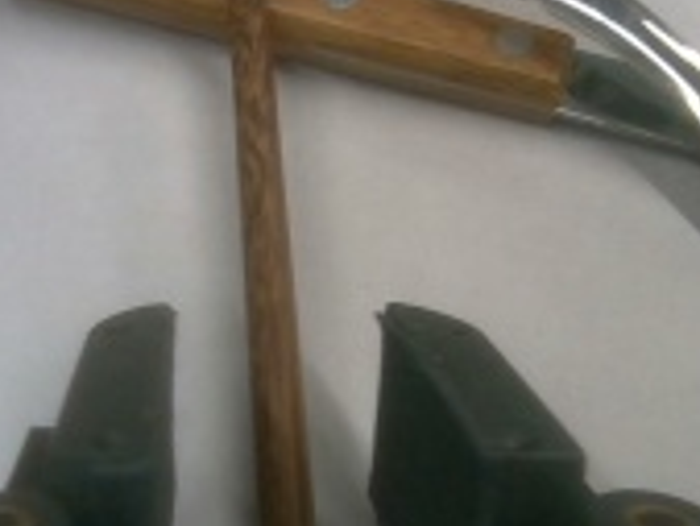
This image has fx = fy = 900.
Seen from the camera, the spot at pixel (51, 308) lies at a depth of 4.9 inches.
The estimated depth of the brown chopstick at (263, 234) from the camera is 5.0 inches.
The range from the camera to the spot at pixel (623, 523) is 2.8 inches.
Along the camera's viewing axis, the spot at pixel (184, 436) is 4.6 inches out.
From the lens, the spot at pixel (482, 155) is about 5.7 inches away.
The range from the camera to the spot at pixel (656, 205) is 5.7 inches.
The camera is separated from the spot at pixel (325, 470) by 4.6 inches.
